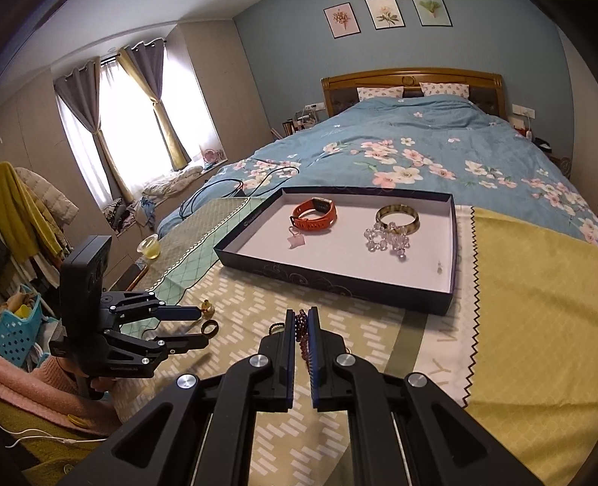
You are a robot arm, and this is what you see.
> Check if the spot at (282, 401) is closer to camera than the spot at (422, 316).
Yes
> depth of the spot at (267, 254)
321 millimetres
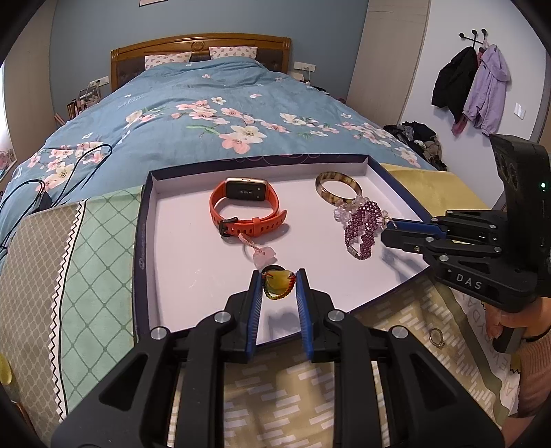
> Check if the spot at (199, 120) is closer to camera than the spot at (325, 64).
Yes
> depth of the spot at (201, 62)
1330 millimetres
